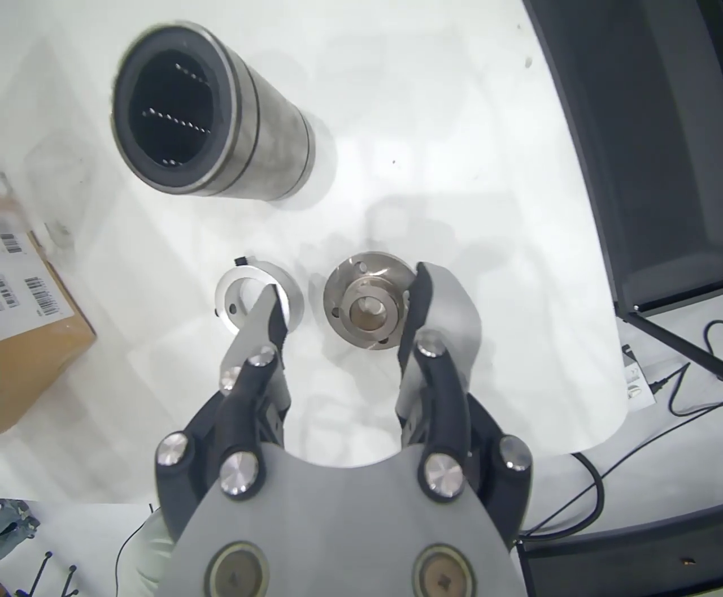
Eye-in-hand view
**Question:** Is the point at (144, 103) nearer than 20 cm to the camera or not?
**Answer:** yep

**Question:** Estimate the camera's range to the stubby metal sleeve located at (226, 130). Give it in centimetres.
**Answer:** 8.0 cm

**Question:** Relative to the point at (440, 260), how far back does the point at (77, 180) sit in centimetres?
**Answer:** 4.0 cm

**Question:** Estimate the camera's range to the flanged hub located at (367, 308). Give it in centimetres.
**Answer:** 13.1 cm

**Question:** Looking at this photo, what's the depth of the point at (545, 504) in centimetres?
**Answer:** 76.6 cm

